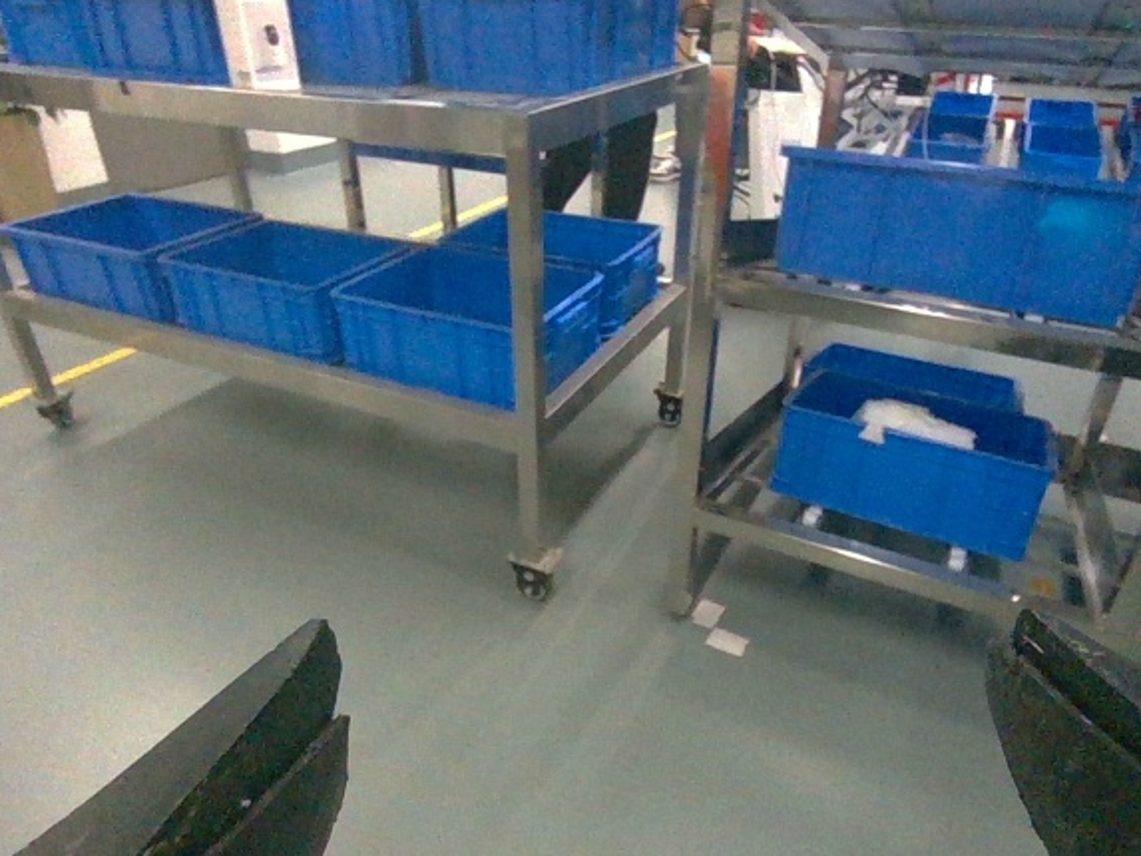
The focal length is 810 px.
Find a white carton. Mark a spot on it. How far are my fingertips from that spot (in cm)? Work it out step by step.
Where the fingertips would meet: at (675, 632), depth: about 10.0 cm
White carton: at (251, 16), depth: about 136.1 cm
Forward = object depth - fingertip depth = 136.1 - 10.0 = 126.1 cm
Right of the fingertips: about -60.9 cm
Down from the fingertips: about -76.0 cm
Distance = sqrt(forward^2 + right^2 + down^2) = sqrt(126.1^2 + (-60.9)^2 + (-76.0)^2) = 159.3 cm
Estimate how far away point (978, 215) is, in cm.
106.1
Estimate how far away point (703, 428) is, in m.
1.307
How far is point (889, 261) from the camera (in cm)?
113.2
